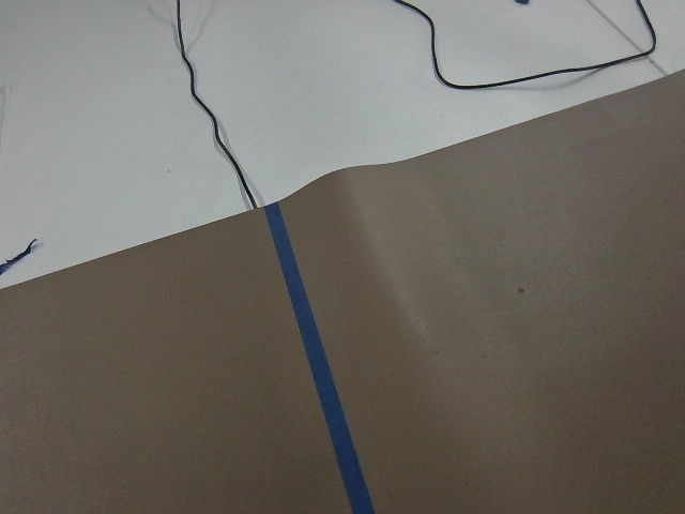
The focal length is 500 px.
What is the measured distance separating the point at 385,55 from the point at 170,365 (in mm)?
430

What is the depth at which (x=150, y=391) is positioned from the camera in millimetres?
280

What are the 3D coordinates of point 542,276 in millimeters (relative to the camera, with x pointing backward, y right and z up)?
(-287, 115, -10)

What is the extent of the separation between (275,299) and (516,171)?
176mm

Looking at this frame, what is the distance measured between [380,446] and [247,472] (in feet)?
0.224

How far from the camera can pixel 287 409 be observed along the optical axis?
0.869 feet

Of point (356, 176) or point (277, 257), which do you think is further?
point (356, 176)

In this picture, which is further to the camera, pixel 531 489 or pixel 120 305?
pixel 120 305

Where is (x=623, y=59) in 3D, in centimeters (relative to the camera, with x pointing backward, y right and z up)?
(-52.0, 29.4, 21.0)

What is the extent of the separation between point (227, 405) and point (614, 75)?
496 millimetres

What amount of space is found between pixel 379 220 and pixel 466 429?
136 millimetres

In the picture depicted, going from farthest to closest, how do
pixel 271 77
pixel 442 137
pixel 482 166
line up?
pixel 271 77, pixel 442 137, pixel 482 166

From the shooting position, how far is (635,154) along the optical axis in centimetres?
32.2

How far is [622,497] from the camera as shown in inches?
8.86

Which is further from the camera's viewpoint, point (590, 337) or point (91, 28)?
point (91, 28)

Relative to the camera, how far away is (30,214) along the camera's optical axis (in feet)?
1.642

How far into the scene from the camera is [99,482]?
0.258m

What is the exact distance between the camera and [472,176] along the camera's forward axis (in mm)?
329

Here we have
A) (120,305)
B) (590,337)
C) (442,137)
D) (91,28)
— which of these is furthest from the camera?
(91,28)

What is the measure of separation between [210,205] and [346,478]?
31.5 cm

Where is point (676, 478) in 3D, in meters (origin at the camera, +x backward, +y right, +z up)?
(-0.226, 0.153, -0.100)

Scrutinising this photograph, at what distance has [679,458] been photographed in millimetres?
230

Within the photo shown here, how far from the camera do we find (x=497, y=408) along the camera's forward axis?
9.92 inches
